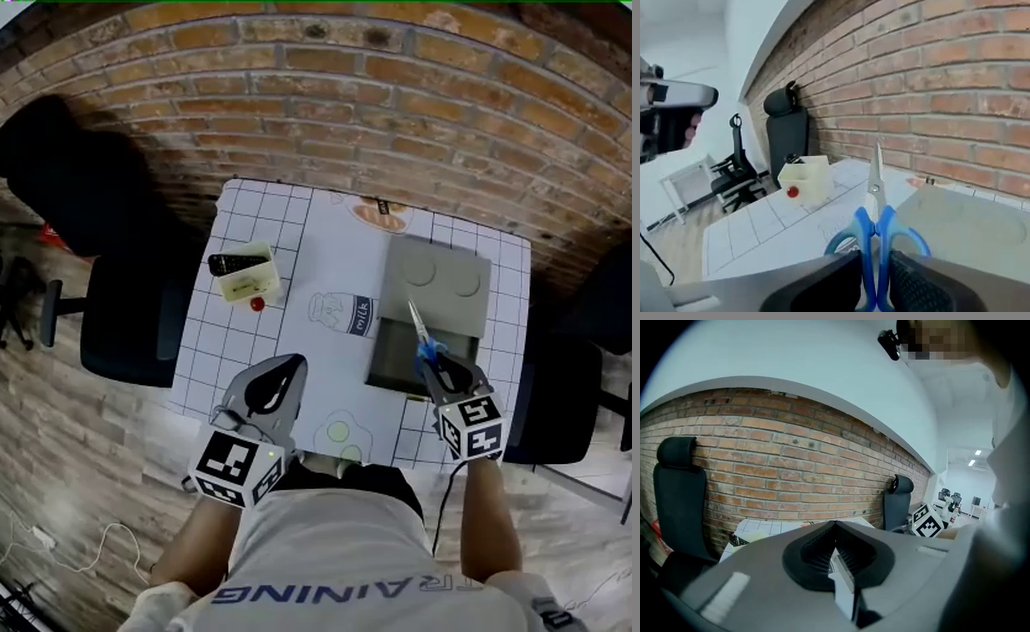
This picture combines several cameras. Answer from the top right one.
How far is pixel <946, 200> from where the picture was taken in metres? Approx. 0.248 m
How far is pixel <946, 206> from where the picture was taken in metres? Approx. 0.233 m
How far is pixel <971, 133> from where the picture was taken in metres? Approx. 0.292 m
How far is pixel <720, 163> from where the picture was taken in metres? Approx. 2.217 m
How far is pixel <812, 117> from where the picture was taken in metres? Approx. 0.899 m
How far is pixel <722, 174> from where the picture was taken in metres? Approx. 2.234 m
